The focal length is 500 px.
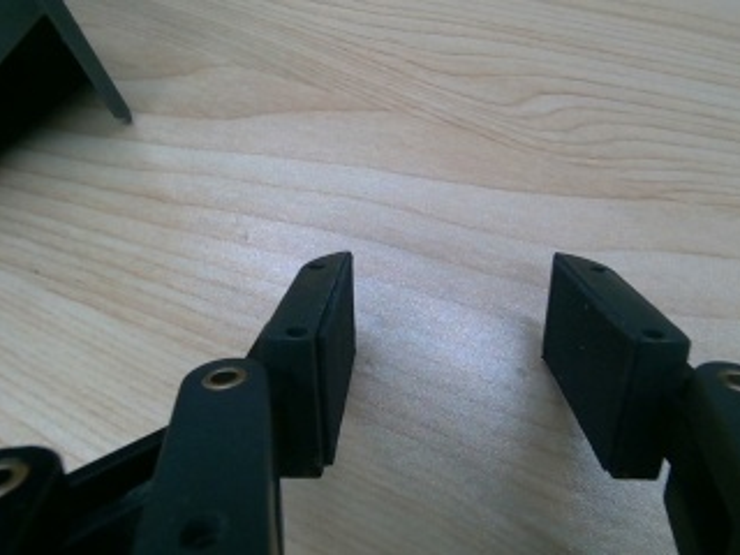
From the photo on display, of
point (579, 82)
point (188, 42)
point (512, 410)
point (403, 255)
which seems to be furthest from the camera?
point (188, 42)

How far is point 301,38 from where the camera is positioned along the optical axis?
0.17 meters

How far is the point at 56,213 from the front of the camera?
13.6 cm

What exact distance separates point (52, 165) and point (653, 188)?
163mm

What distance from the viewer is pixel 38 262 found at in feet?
0.42

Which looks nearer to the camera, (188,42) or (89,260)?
(89,260)

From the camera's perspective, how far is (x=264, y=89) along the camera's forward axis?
15.4 cm

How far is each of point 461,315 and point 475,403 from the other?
0.02 meters

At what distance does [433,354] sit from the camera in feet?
0.36

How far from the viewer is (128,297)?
122 mm

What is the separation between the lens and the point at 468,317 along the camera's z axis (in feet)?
0.37

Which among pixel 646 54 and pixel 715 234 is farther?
pixel 646 54

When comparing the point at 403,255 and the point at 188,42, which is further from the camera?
the point at 188,42

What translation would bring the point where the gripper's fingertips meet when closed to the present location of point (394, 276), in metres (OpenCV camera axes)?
(-0.012, -0.007, 0.008)

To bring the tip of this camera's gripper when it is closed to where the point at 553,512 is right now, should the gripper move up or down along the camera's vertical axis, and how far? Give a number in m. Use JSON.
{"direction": "down", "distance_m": 0.038}

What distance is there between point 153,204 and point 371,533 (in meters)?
0.10

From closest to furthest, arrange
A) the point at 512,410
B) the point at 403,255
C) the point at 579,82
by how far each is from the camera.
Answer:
the point at 512,410 < the point at 403,255 < the point at 579,82

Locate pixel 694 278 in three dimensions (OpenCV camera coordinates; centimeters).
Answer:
(7.7, 0.0, 11.3)

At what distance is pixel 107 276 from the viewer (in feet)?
0.41

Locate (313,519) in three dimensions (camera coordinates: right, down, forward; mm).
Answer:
(-10, 45, 95)

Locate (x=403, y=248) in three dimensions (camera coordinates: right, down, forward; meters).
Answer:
(0.008, -0.007, 0.123)

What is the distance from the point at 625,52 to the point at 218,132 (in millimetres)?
127

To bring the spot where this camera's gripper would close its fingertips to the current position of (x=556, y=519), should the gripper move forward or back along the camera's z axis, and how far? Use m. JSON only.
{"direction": "back", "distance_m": 0.020}

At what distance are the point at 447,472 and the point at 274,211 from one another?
0.08 metres

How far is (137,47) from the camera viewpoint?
168mm

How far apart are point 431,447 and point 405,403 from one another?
0.034 feet

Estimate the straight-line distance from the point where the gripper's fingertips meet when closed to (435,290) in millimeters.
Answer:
7
